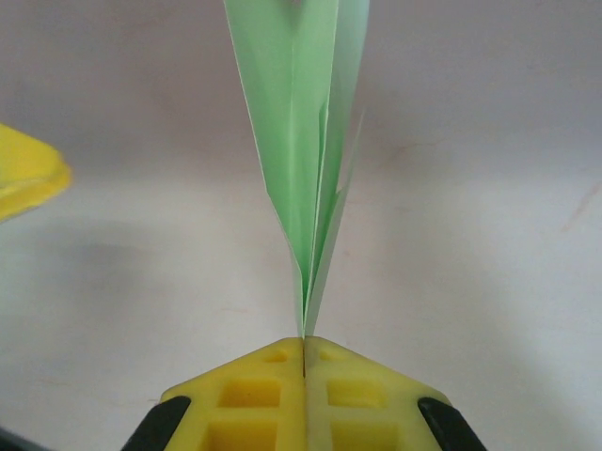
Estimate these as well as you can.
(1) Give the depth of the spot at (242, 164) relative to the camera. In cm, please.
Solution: 29.2 cm
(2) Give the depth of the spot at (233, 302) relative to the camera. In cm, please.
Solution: 27.3 cm
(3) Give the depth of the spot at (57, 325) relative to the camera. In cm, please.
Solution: 35.0 cm
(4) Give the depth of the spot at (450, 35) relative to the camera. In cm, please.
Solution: 24.1 cm
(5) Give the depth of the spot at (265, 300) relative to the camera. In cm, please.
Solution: 26.3 cm
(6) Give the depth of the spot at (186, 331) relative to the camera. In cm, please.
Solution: 28.7 cm
